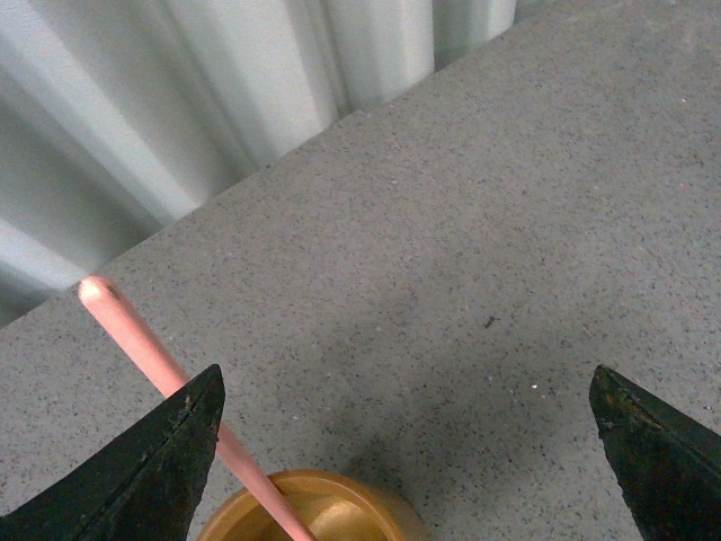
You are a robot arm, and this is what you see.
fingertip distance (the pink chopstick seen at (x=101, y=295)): 0.07 m
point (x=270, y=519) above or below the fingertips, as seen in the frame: below
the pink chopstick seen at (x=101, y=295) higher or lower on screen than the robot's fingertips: higher
